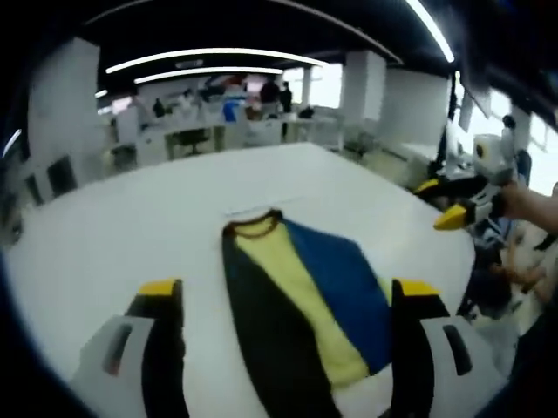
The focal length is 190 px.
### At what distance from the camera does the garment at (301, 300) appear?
28.0 cm

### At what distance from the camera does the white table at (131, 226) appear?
40.3 cm

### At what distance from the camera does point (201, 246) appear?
39.1 cm

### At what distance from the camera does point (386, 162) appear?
352.4 cm

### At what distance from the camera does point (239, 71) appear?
475.2 cm

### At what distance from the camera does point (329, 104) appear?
463.4 cm

